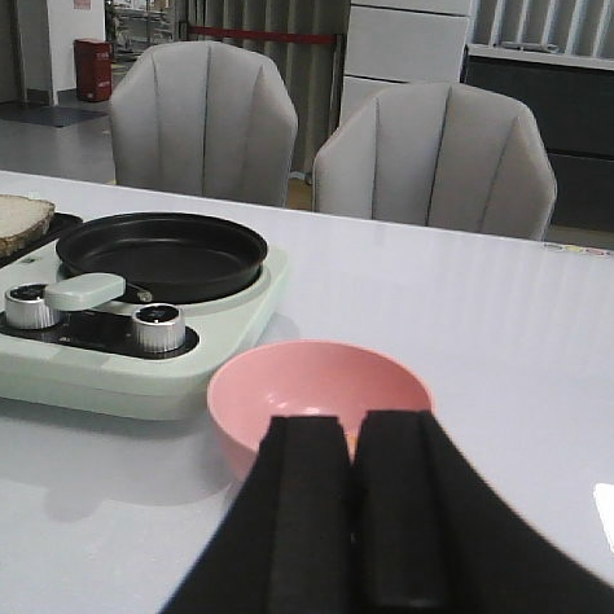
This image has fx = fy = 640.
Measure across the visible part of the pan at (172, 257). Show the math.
Actual span ≈ 15.3 cm
Opposite edges: (60, 258), (263, 258)
Span in the image = 263 - 60 = 203 px
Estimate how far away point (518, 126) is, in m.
1.25
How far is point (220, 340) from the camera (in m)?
0.42
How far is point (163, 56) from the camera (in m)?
1.70
